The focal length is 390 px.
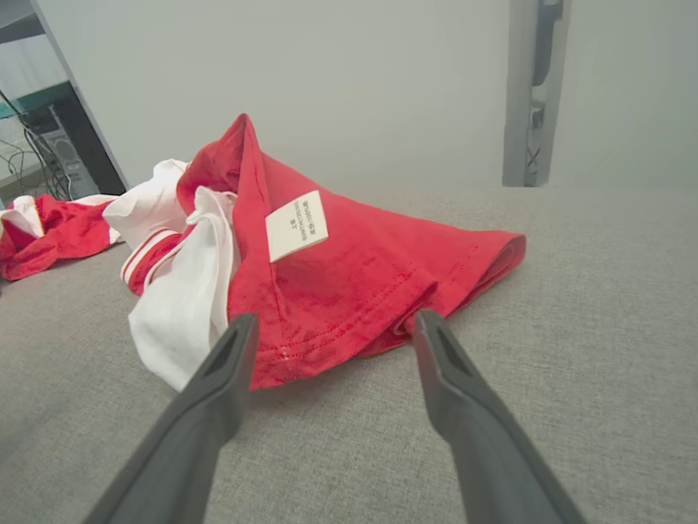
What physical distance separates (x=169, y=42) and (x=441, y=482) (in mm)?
839

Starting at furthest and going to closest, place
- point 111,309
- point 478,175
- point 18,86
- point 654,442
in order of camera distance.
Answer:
point 18,86 → point 478,175 → point 111,309 → point 654,442

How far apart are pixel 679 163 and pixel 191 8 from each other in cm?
79.0

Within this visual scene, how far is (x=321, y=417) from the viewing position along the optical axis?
185 millimetres

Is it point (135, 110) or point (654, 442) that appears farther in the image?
point (135, 110)

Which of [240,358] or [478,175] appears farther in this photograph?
[478,175]

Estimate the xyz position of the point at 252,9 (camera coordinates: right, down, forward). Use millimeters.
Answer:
(-157, -413, 613)

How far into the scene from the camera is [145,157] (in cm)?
92.4

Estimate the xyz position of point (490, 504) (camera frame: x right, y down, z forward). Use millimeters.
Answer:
(23, 39, 63)

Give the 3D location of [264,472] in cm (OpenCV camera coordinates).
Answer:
(-3.7, 9.2, 16.9)

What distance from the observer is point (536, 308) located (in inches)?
8.62

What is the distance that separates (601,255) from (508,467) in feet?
0.772

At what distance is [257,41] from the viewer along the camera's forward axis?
2.106ft

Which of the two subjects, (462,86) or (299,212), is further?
(462,86)

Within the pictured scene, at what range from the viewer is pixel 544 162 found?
0.595 meters

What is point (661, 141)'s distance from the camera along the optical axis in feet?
1.690

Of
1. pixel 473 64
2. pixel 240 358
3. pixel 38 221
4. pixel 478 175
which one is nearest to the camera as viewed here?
pixel 240 358

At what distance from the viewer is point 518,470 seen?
64mm

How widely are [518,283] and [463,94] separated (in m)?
0.430

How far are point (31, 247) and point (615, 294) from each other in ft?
1.658

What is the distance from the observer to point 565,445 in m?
0.157

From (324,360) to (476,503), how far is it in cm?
11.0

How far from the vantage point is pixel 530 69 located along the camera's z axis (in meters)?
0.532
